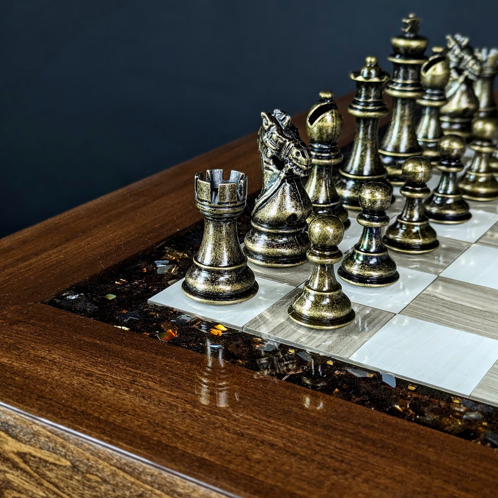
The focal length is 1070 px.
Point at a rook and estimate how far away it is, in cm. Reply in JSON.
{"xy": [220, 243], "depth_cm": 49.2}
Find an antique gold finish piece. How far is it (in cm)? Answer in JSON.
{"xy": [403, 99], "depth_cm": 64.6}
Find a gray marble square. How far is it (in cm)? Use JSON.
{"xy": [317, 338], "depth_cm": 46.3}
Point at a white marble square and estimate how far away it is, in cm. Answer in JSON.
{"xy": [226, 310], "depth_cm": 48.5}
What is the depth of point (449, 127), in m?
0.756
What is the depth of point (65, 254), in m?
0.540
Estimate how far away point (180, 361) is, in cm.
44.0
